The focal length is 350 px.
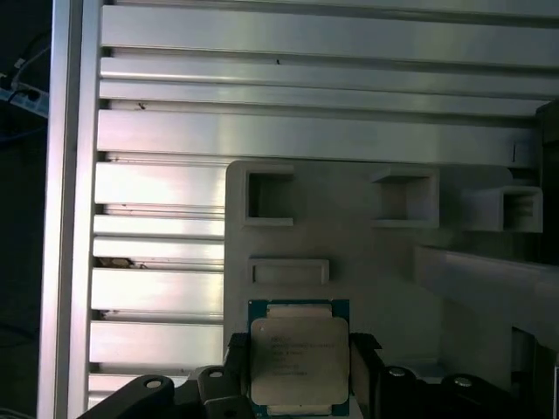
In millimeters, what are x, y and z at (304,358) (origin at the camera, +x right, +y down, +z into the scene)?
(11, 62, 148)

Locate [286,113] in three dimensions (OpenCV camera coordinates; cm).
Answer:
(0.7, -7.7, 26.3)

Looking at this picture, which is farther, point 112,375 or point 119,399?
point 112,375

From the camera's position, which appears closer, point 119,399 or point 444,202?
point 119,399

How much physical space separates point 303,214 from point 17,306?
1173 millimetres

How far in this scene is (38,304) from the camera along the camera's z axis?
3.442 feet

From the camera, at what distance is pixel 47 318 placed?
0.832 feet

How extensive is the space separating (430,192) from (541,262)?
0.372 feet

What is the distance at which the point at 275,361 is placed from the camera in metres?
0.148

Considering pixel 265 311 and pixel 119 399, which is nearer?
pixel 119 399

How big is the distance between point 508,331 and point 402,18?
0.829 ft

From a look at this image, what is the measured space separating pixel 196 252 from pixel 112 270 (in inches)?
2.55

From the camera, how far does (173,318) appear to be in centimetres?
25.9

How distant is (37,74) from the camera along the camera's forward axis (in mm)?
1053

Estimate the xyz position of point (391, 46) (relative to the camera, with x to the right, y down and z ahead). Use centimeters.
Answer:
(8.7, -12.9, 26.4)

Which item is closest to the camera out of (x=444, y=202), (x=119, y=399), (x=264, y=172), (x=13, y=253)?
(x=119, y=399)

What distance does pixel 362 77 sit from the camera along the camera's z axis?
0.264 m

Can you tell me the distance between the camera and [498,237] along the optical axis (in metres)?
0.260

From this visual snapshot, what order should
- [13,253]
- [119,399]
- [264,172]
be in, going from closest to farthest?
[119,399] → [264,172] → [13,253]

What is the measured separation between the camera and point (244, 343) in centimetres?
14.5

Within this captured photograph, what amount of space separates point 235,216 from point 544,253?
0.749ft

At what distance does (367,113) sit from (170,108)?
0.491 ft

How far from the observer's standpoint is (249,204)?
21.9 cm
